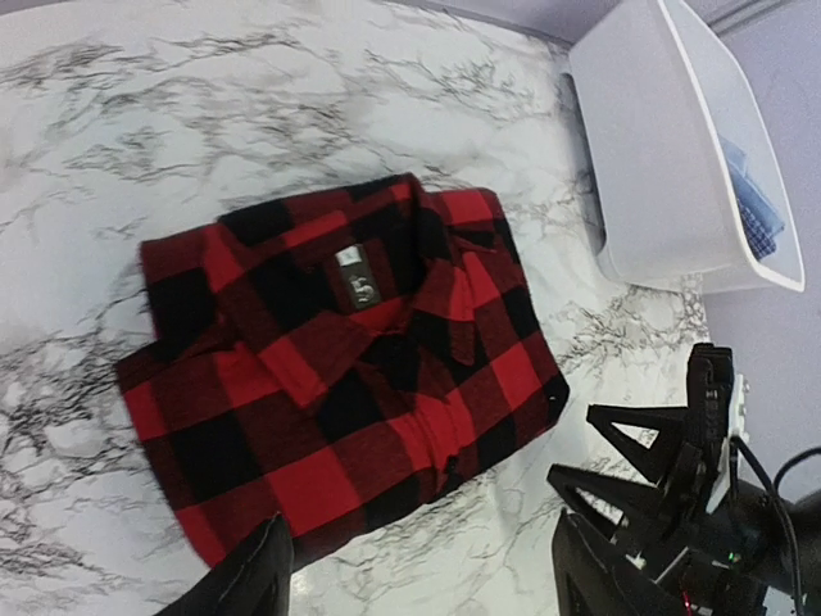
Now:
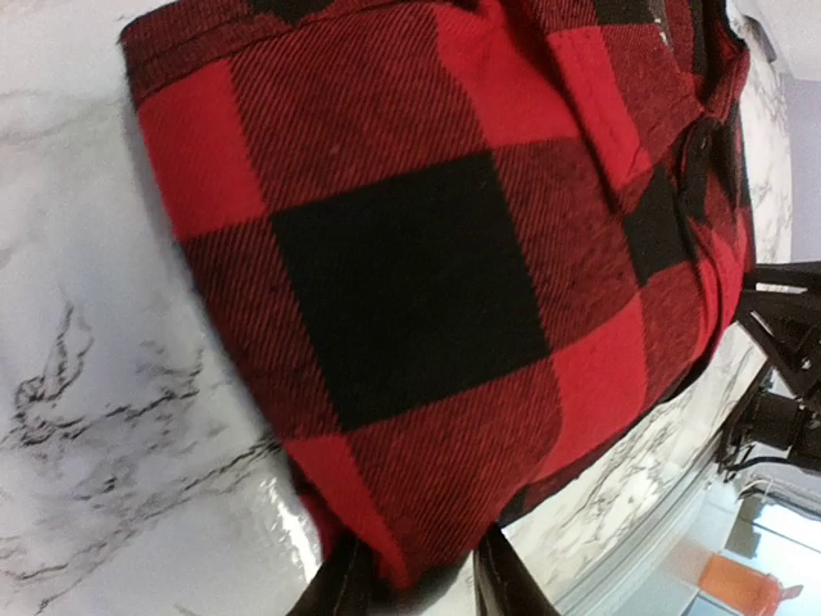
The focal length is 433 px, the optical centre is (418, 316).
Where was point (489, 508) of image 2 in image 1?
moved
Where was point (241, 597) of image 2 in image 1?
out of view
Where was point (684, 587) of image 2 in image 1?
out of view
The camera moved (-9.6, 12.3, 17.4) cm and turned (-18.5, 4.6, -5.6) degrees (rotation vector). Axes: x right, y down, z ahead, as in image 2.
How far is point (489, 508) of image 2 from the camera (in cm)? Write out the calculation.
Same point in image 1: it moved, so can't triangulate
Estimated depth: about 8.0 cm
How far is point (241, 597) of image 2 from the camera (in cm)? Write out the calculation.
Same point in image 1: out of view, so can't triangulate
Estimated depth: about 10.4 cm
